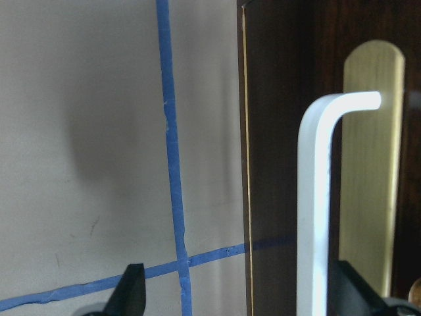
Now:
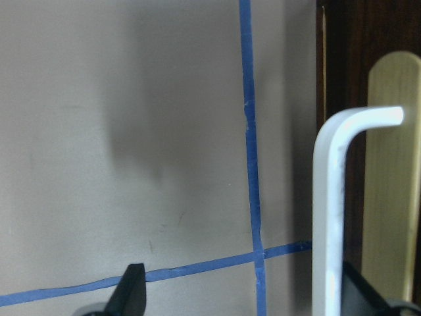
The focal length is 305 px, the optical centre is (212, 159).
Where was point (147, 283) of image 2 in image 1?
[55, 302]
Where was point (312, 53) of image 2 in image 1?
[234, 54]
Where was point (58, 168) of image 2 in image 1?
out of view
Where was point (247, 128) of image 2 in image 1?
[167, 129]
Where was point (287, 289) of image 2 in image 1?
[214, 299]
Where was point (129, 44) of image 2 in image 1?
[28, 31]
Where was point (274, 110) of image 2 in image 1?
[196, 111]
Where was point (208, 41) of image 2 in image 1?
[122, 34]
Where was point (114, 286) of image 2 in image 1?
[13, 308]
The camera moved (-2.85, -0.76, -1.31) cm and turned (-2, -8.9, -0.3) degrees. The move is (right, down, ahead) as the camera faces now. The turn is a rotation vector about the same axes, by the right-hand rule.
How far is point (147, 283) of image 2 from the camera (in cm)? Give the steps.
In image 1: (55, 302)
Lens distortion: small
Without the rotation = (55, 302) rotated by (2, 8.9, 0.3) degrees = (112, 280)
Disparity in x = 112 - 147 = -35 px
Pixels from centre = 112 - 212 = -100 px
Depth = (focal length * move right - pixels from centre * move ahead) / disparity = (305 * (-2.85) - (-100) * (-1.31)) / (-35) = (-869.25 - 131) / (-35) = -1000.25 / (-35) = 28.6 cm
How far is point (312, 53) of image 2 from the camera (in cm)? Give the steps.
In image 1: (234, 54)
Lens distortion: small
Without the rotation = (234, 54) rotated by (2, 8.9, 0.3) degrees = (284, 39)
Disparity in x = 284 - 312 = -28 px
Pixels from centre = 284 - 212 = 72 px
Depth = (focal length * move right - pixels from centre * move ahead) / disparity = (305 * (-2.85) - 72 * (-1.31)) / (-28) = (-869.25 - (-94.32)) / (-28) = -774.93 / (-28) = 27.7 cm
